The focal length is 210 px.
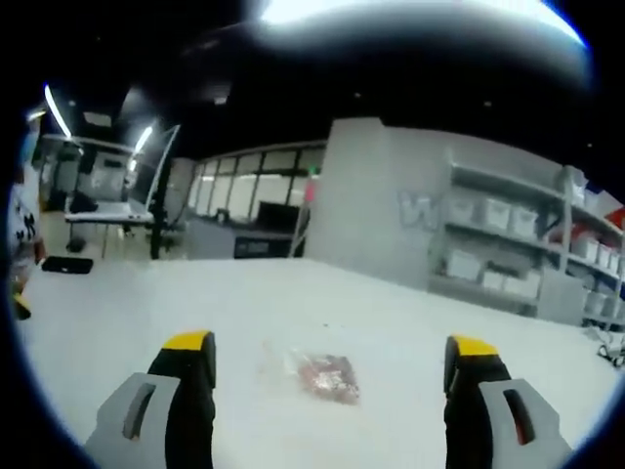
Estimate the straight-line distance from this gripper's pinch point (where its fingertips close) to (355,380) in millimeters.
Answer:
149

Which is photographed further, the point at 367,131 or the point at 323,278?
the point at 367,131

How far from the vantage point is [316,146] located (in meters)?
3.512

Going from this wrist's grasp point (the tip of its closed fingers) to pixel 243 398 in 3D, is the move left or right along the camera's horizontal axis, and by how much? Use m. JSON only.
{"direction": "left", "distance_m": 0.097}

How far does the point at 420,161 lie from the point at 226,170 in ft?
14.449

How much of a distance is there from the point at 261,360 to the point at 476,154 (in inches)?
117.97

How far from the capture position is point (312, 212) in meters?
2.773

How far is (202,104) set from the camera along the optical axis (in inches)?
14.29

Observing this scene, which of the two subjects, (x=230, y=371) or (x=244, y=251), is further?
(x=244, y=251)

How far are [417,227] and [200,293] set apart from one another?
2447 mm

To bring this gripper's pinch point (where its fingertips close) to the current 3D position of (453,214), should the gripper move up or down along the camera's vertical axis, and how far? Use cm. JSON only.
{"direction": "up", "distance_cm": 33.2}

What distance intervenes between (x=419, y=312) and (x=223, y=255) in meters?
1.949

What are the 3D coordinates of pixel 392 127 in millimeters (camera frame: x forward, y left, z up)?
(2482, -956, 1601)

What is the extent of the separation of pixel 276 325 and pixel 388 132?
2901 millimetres

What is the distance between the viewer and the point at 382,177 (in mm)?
2509

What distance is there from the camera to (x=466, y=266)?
1787mm

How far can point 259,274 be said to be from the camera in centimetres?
64.2

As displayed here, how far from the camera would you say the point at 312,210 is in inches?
109.18

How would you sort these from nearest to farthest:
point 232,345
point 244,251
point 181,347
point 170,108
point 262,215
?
point 181,347
point 232,345
point 170,108
point 244,251
point 262,215

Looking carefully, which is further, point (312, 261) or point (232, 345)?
point (312, 261)

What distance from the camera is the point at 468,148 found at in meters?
2.035

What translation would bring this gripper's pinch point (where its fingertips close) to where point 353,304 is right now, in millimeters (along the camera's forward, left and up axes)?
(426, -69, -118)

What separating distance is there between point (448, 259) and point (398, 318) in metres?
1.834

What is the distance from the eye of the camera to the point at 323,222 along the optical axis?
2.730m

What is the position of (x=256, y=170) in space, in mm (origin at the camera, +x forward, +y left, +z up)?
(4128, 1457, 1537)

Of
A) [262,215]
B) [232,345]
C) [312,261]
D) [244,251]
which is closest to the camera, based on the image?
[232,345]

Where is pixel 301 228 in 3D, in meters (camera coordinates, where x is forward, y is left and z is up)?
(2.691, 0.294, 0.176)
